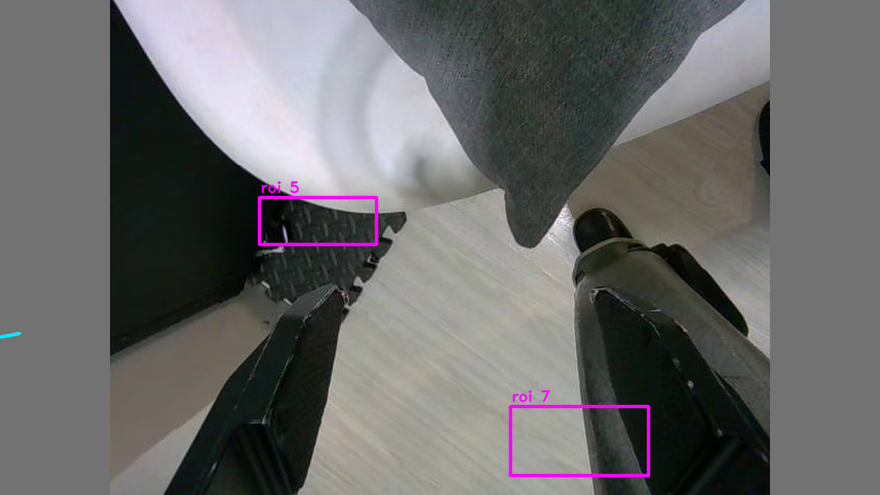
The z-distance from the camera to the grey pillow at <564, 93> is 127 millimeters.
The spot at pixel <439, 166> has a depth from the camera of 197 millimeters.
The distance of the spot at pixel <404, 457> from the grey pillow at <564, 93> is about 774 millimeters.
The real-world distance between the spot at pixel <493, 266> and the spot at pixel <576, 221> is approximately 140 millimeters.
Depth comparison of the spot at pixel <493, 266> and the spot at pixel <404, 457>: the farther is the spot at pixel <404, 457>.
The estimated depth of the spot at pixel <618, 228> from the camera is 592 millimeters.
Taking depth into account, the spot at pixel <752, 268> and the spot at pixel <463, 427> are 503 millimeters apart.
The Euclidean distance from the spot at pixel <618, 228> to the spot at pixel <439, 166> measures 467 millimeters.
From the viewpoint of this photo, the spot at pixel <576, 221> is 615 millimeters away.
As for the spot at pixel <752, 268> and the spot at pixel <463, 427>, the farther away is the spot at pixel <463, 427>.
